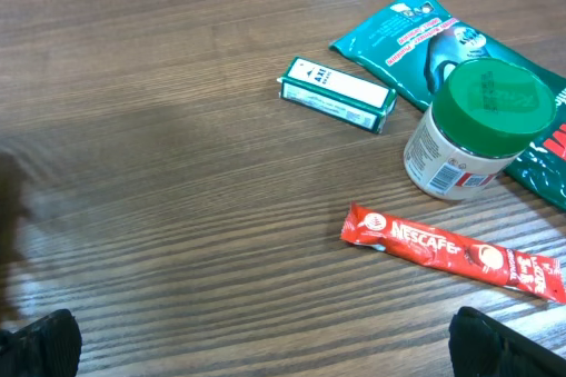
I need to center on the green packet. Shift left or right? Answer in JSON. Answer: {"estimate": "right"}
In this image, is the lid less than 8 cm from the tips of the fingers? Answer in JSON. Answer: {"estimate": false}
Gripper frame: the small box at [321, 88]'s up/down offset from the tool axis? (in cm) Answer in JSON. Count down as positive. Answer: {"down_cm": -2.4}
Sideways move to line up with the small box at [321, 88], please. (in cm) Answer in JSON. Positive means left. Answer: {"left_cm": -4.5}
